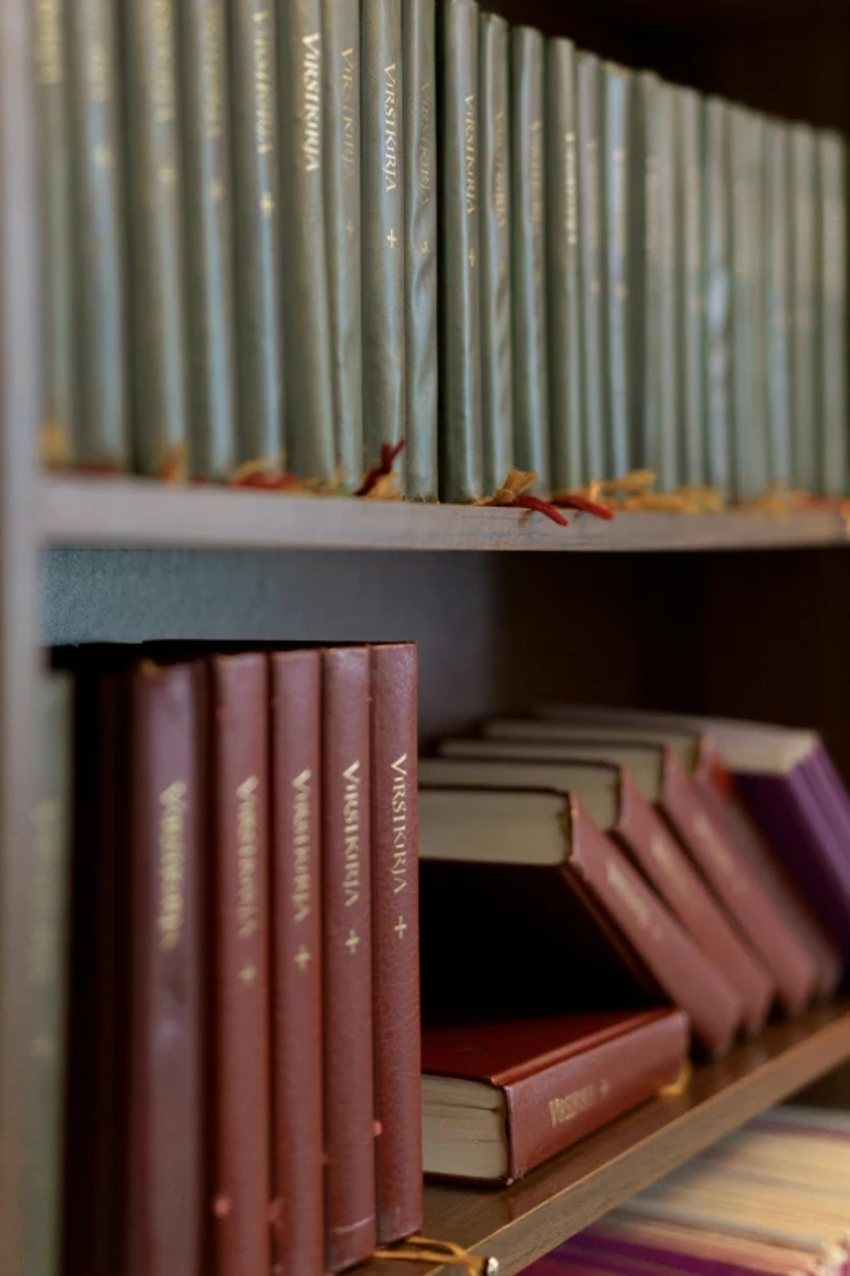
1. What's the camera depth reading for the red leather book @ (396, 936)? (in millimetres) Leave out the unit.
814
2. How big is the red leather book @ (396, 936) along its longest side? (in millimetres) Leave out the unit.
186
